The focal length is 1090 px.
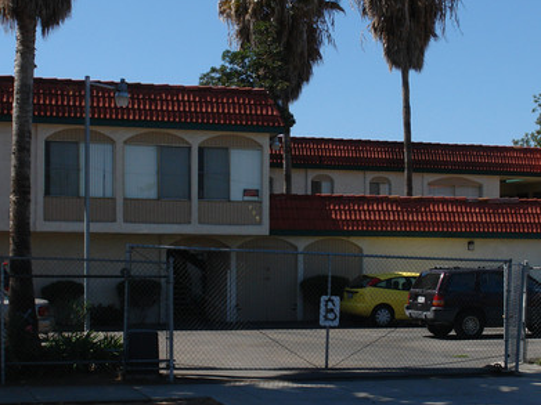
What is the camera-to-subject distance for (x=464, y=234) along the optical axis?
33492mm

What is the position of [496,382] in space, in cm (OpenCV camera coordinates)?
(349, 278, 1657)

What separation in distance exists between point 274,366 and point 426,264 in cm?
1658

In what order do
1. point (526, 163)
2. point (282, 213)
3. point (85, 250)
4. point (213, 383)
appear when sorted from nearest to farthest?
point (213, 383) < point (85, 250) < point (282, 213) < point (526, 163)

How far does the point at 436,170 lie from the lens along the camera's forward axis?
4076 centimetres

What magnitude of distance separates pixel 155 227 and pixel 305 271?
15.5 feet

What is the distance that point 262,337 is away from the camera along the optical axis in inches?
913

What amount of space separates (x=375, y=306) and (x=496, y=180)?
16.4 m

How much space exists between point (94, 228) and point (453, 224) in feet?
35.8

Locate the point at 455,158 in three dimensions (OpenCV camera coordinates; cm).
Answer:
(710, -169, 4134)

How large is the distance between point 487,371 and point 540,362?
2316 millimetres

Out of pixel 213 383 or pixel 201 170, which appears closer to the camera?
pixel 213 383

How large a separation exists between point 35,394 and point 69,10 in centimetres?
606

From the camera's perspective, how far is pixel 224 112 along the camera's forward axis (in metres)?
30.8

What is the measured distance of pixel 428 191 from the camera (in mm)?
41164

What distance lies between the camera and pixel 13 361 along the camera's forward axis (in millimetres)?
15367

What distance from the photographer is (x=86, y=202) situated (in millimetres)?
26312

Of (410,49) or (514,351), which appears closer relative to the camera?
(514,351)

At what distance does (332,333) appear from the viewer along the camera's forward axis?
24.2 meters

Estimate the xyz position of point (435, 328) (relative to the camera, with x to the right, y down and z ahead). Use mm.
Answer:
(3688, 2819, 24123)

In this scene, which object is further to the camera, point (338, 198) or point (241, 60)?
point (241, 60)

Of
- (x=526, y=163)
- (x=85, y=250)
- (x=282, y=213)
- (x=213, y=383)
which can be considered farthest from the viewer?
(x=526, y=163)

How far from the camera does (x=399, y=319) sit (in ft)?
91.7
